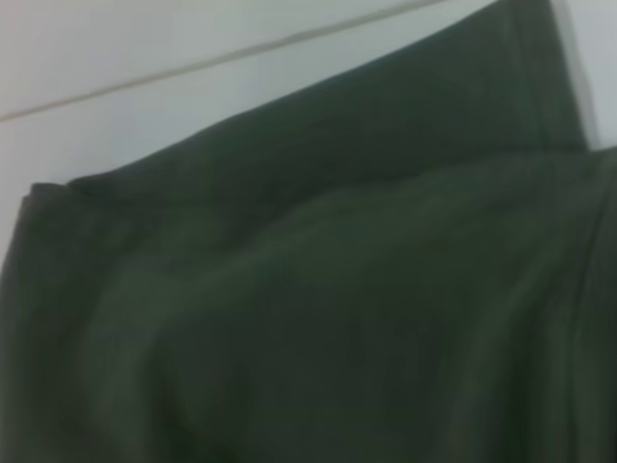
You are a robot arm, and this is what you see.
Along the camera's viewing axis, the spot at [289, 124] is 0.312 metres out.
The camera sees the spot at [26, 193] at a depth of 0.382 metres.
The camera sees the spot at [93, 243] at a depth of 0.339 metres.
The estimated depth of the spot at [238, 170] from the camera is 0.318 metres.
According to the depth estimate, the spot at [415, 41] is 0.296 metres from the camera.
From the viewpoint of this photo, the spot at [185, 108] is 0.348 metres away.
